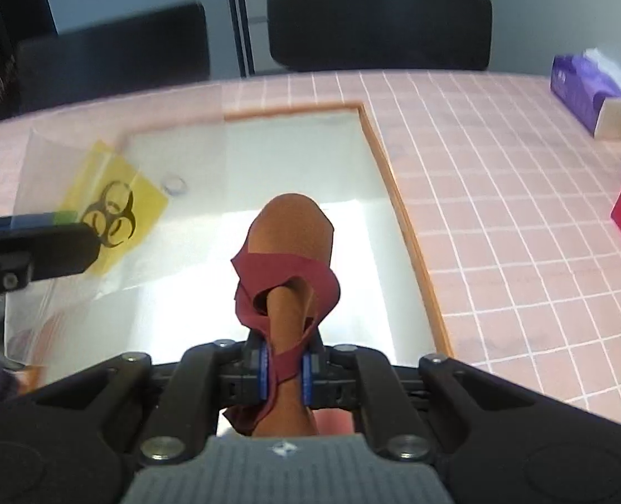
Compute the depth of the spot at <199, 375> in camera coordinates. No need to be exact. 8 cm
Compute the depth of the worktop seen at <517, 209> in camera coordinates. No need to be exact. 41 cm
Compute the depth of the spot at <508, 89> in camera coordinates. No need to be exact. 60 cm
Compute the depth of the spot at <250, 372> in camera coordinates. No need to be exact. 10 cm
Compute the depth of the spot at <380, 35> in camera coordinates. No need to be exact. 67 cm
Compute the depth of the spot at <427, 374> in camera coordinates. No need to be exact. 9 cm
